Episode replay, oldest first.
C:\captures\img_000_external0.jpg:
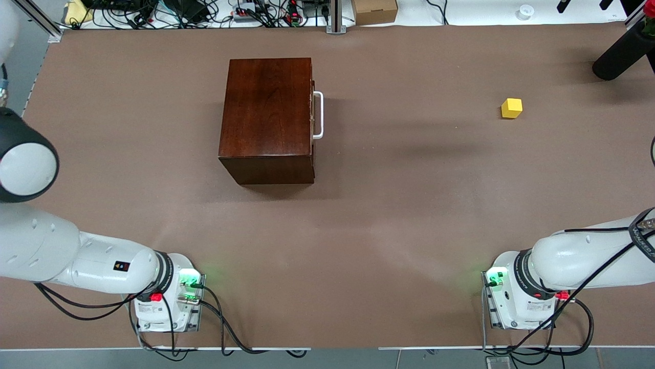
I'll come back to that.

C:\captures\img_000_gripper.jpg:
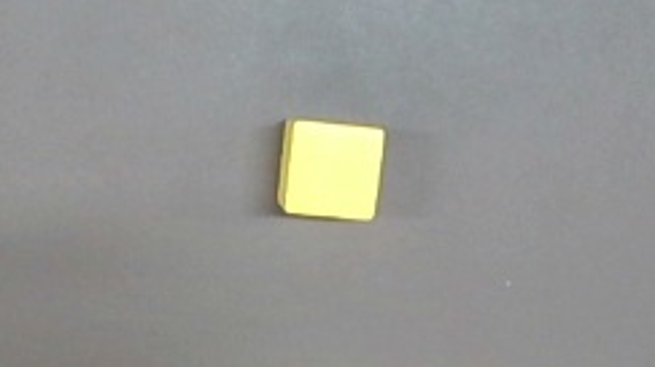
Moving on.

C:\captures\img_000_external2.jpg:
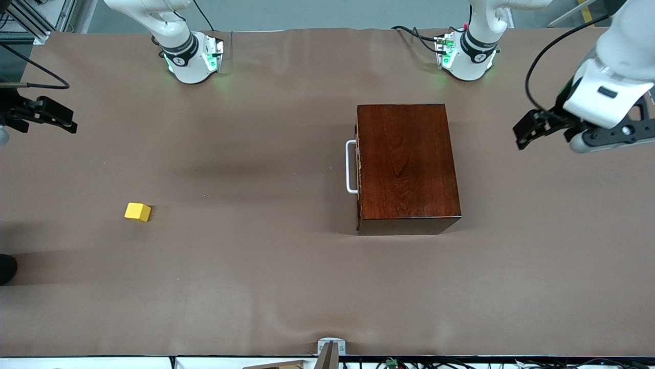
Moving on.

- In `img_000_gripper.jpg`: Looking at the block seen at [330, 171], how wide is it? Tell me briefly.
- It measures about 5.5 centimeters.
